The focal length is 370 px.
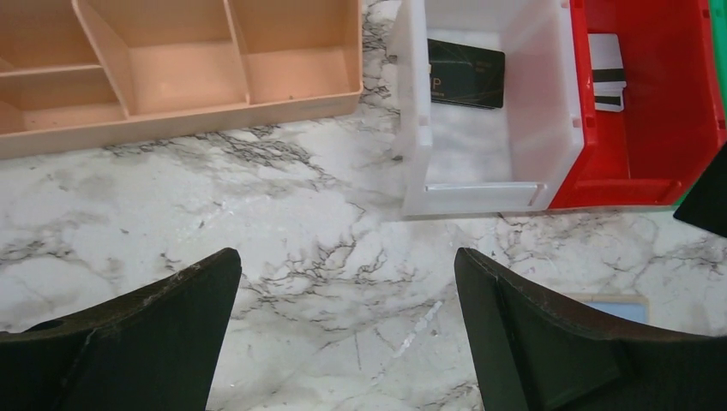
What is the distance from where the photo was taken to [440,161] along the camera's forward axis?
0.32 meters

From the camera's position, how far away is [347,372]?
292 millimetres

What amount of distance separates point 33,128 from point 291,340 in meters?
0.24

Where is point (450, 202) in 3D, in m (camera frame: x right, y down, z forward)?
(0.063, -0.006, 0.281)

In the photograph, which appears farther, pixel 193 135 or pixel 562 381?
pixel 193 135

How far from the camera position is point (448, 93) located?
0.32 metres

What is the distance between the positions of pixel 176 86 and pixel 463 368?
0.31 m

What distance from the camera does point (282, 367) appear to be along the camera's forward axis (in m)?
0.28

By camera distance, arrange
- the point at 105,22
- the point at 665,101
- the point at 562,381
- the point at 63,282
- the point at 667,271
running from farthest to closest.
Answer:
the point at 667,271 > the point at 665,101 > the point at 63,282 > the point at 105,22 > the point at 562,381

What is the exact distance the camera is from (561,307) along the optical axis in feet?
0.28

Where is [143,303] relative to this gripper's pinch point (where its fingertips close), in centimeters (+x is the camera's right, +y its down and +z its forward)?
(-4.6, 0.3, -6.2)

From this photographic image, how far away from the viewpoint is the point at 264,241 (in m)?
0.29

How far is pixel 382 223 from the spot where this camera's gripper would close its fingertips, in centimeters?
16.0

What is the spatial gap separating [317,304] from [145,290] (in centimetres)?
20.4

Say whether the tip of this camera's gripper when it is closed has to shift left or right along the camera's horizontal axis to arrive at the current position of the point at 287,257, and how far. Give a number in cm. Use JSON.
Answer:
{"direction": "left", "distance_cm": 5.6}

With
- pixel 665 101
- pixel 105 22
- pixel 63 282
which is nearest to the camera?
pixel 105 22

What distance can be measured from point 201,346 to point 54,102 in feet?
0.83

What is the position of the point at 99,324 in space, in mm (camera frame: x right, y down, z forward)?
(-53, 23, 73)

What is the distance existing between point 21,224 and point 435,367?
0.33 m

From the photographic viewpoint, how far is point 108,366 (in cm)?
7.1

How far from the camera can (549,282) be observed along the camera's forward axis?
0.33 meters

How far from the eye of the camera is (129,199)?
0.28m

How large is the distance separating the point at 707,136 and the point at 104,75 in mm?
433

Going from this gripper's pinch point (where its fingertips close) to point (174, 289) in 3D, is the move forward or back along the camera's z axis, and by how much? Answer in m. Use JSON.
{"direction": "back", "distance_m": 0.052}

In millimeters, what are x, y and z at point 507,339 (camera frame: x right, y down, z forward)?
(37, 34, 98)

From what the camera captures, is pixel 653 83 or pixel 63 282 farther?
pixel 653 83

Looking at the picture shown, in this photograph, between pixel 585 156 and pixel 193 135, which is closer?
pixel 585 156
